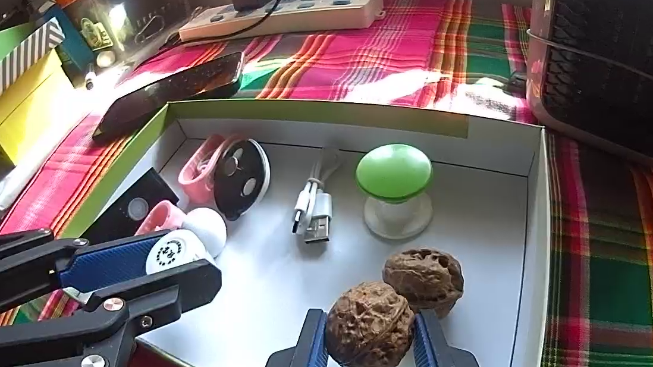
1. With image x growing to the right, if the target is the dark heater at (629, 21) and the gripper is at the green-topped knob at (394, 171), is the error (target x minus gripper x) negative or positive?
positive
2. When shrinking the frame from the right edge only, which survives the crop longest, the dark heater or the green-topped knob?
the green-topped knob
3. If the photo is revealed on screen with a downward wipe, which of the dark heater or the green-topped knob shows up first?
the dark heater
